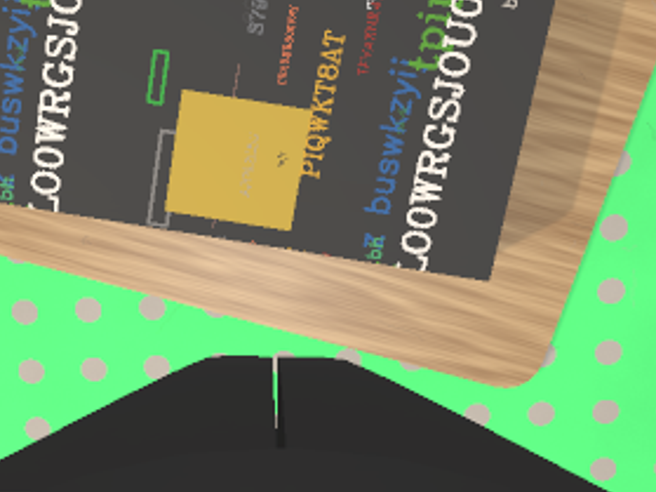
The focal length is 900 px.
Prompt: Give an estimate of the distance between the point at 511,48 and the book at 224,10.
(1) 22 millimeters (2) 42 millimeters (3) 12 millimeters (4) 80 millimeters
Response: 4

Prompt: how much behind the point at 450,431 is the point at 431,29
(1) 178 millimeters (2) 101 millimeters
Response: 1

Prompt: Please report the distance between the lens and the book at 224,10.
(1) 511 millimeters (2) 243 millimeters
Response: 2

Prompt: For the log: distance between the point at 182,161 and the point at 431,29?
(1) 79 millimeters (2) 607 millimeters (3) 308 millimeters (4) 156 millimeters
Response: 1

